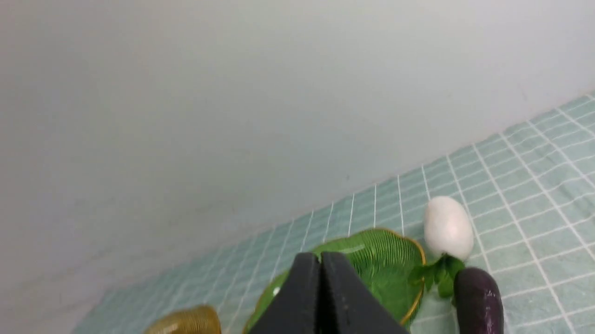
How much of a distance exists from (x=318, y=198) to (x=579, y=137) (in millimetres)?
461

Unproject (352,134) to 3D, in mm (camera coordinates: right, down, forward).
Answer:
(86, -75, 784)

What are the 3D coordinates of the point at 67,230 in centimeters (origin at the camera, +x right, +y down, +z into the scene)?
(-55.3, 13.0, 98.2)

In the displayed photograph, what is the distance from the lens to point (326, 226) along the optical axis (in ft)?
2.566

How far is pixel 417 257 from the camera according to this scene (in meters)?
0.498

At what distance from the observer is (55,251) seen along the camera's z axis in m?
1.021

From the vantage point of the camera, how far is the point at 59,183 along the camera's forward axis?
909 millimetres

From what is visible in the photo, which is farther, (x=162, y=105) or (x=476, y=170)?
(x=162, y=105)

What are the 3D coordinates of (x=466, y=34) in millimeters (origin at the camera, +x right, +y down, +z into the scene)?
(254, -224, 675)

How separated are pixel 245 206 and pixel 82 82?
390 mm

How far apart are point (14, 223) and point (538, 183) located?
1.076 metres

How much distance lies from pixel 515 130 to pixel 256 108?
45.2 centimetres

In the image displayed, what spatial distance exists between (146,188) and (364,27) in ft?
1.820

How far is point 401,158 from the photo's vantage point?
0.796 m

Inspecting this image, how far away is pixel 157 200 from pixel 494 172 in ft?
2.195

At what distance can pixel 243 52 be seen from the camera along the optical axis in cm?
72.7

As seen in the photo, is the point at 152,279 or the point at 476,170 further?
the point at 152,279

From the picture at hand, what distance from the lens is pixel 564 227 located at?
0.465 metres

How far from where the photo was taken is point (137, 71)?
764 millimetres

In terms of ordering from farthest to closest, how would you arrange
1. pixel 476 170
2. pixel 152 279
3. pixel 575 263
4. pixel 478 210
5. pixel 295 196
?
pixel 152 279 → pixel 295 196 → pixel 476 170 → pixel 478 210 → pixel 575 263

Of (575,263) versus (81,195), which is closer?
(575,263)

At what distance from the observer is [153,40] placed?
733 millimetres

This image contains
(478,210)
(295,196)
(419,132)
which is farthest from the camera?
(295,196)
